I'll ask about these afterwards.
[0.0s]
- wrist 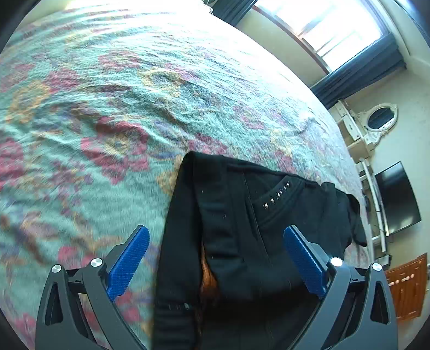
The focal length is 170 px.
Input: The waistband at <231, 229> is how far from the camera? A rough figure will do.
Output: About 16cm
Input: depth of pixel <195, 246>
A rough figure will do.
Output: About 14cm
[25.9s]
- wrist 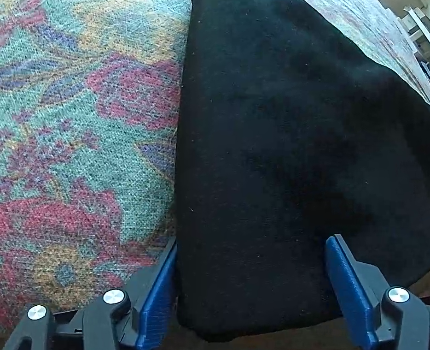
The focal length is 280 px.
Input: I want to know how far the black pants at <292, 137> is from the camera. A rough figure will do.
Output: About 13cm
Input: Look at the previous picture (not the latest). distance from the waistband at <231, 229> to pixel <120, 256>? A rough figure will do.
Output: About 11cm
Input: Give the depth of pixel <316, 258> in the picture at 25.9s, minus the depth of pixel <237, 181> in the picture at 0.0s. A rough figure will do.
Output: -9cm
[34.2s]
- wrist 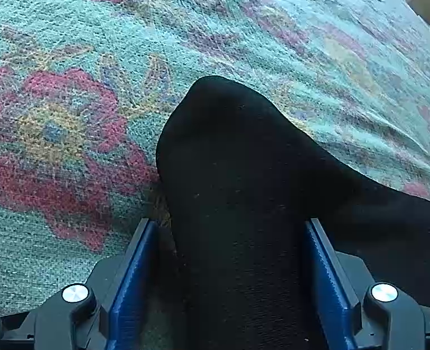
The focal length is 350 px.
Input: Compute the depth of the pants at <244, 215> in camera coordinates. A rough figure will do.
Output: About 10cm
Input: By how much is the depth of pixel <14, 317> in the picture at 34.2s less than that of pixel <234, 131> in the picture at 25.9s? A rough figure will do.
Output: 5cm
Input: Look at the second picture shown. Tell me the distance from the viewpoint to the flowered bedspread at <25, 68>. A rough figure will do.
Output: About 12cm
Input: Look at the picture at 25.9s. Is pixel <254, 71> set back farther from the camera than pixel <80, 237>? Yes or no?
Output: Yes
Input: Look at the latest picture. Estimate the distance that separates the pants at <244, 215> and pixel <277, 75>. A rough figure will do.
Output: About 14cm
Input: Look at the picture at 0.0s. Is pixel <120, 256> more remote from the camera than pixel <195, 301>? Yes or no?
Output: No
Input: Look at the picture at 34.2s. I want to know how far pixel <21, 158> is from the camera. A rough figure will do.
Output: About 10cm
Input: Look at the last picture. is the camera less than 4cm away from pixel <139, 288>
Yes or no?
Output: No
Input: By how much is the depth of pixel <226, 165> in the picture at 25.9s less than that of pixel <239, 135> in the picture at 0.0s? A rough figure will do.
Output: 15cm
